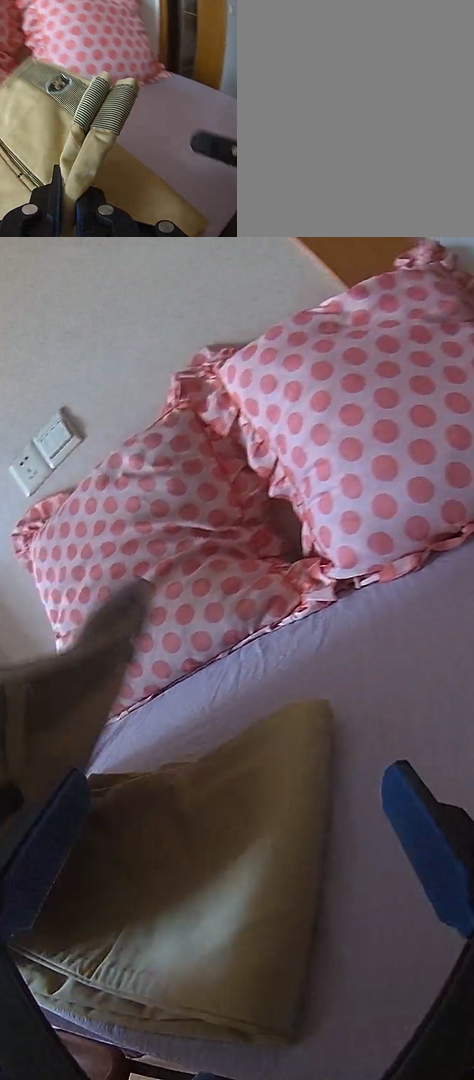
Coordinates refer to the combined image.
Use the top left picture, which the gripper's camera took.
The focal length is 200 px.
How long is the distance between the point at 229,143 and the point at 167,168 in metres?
0.16

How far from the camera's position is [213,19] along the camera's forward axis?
1457 millimetres

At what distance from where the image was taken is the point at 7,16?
42.0 centimetres

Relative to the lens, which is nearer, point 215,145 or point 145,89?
point 215,145

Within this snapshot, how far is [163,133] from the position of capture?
1.212 feet

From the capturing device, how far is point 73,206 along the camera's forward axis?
0.279ft

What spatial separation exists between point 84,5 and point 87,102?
468mm

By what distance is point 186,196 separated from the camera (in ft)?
0.78

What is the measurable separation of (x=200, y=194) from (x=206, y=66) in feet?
5.67

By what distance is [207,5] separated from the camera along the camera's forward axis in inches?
56.51

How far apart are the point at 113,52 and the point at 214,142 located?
42.6 centimetres

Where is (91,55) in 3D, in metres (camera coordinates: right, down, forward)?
(-0.064, -0.163, 0.482)

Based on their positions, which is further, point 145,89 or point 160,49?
point 160,49

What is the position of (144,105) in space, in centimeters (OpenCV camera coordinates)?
(6.6, -3.2, 47.9)

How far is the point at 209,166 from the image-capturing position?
29.1cm

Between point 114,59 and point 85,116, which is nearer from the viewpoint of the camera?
point 85,116

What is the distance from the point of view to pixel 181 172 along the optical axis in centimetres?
27.6
